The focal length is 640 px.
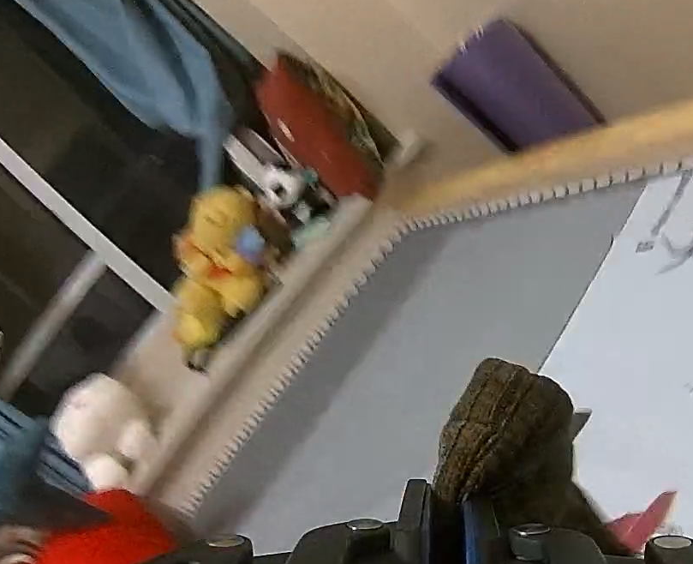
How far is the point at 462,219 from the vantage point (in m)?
1.236

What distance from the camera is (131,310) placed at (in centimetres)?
222.0

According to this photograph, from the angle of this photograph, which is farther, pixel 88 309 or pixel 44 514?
pixel 88 309

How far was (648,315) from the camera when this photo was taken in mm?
572

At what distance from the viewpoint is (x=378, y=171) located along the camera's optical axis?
4.901ft

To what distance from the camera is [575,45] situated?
4.011ft

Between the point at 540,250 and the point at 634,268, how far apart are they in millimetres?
229

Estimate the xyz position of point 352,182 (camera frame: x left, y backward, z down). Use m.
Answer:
(-0.011, -1.497, -0.233)

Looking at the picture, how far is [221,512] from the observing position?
1.190 m

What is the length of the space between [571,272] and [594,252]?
0.037m

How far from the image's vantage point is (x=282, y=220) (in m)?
1.657

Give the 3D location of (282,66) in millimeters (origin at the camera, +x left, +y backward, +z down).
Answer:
(155, -1399, -486)

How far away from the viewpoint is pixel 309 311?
145.7 centimetres

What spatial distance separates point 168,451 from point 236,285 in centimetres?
43.6

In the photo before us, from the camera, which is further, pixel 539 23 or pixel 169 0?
pixel 169 0

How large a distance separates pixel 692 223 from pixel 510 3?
83.6 cm
